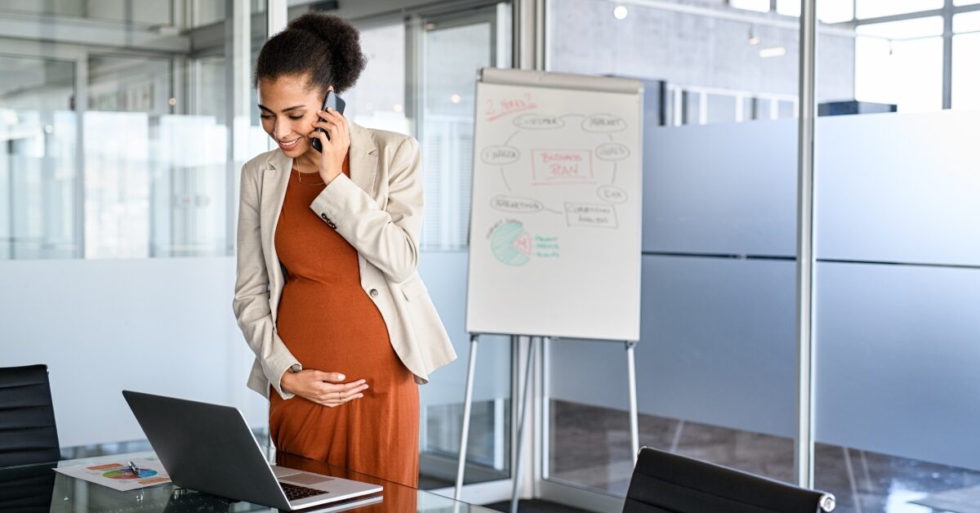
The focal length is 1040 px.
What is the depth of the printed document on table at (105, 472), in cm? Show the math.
Edge pixels: (59, 473), (161, 463)
Real span ≈ 20.1 cm
Span in the image = sqrt((161 - 59)^2 + (473 - 463)^2) = 102 px
Depth = focal length * real span / span in the image = 1040 * 20.1 / 102 = 204.9 cm
